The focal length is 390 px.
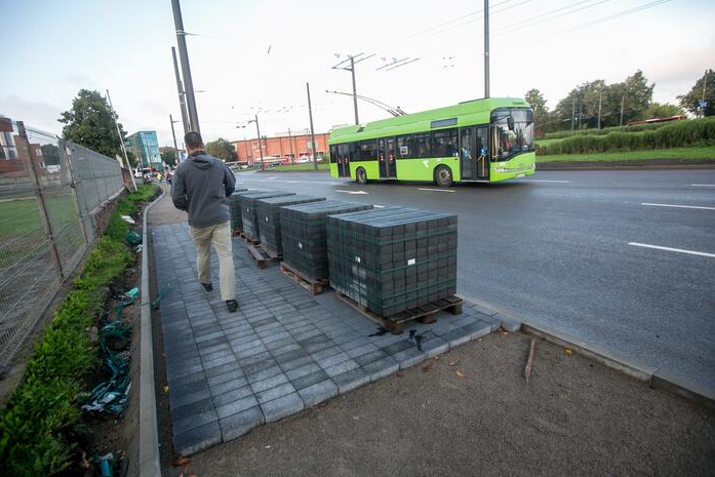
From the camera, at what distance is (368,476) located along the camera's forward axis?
2416 mm

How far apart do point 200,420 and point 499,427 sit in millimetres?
2175

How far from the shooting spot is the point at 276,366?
3.62 meters

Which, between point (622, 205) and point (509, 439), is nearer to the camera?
point (509, 439)

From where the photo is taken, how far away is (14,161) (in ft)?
14.4

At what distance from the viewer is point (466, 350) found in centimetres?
380

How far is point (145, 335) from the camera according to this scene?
4.29m

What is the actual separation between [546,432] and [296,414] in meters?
1.78

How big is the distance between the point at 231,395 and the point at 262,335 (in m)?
1.08

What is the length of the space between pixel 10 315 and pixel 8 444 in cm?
176

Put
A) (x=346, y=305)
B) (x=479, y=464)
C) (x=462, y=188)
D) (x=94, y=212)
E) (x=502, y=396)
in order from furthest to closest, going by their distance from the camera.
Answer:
(x=462, y=188) → (x=94, y=212) → (x=346, y=305) → (x=502, y=396) → (x=479, y=464)

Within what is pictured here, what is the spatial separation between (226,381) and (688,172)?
1882 centimetres

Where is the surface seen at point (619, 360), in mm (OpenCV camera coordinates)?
(2183, 1019, 3289)

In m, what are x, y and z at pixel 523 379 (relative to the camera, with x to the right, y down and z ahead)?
(1.38, 1.17, 3.28)

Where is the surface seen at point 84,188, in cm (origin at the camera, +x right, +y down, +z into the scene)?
(-597, -110, 860)

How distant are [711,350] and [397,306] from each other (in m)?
2.78

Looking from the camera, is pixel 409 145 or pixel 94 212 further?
pixel 409 145

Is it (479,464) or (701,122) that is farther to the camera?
(701,122)

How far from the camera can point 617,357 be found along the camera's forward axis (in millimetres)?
3340

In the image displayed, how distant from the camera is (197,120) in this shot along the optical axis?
32.6 ft

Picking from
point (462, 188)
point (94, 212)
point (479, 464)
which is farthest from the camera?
point (462, 188)

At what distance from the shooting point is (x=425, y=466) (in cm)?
246

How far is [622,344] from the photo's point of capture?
12.0 ft
